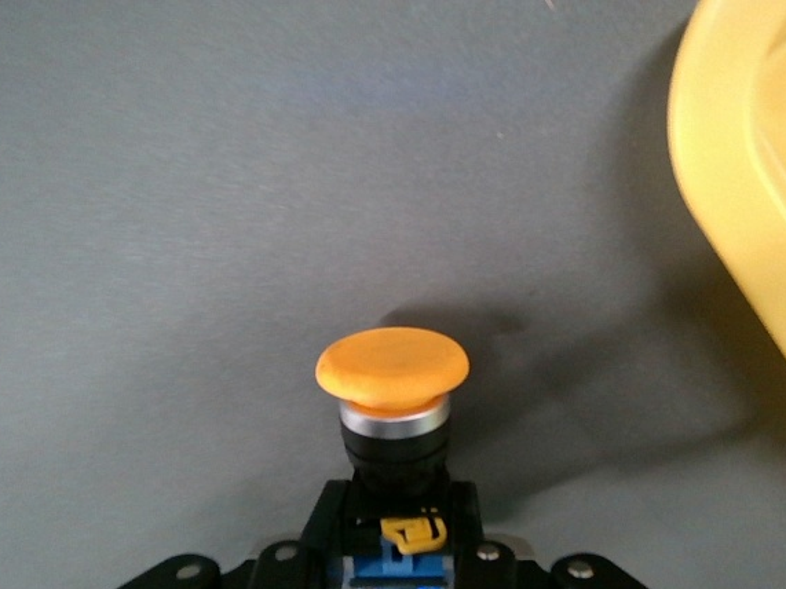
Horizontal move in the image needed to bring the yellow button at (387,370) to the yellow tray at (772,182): right.
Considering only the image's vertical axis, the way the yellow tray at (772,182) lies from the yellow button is up.
